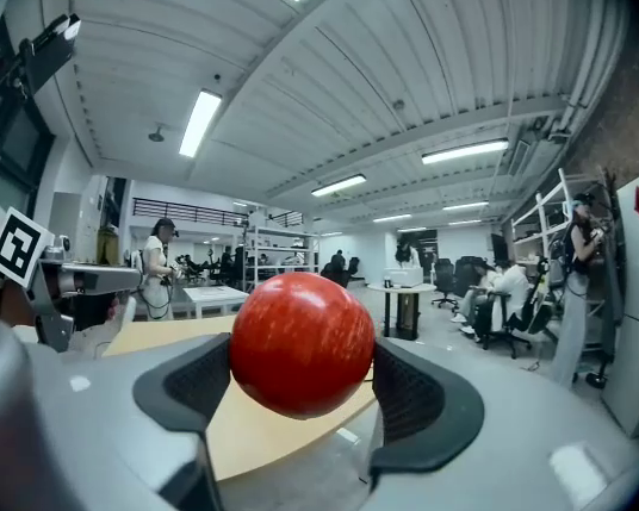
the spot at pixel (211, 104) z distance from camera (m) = 1.1
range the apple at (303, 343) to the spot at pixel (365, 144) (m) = 3.0
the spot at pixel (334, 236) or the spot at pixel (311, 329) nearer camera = spot at pixel (311, 329)
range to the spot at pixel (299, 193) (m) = 4.3
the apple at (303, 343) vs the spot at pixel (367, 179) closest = apple at (303, 343)
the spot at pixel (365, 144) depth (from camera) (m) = 2.4
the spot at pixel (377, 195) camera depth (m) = 4.3
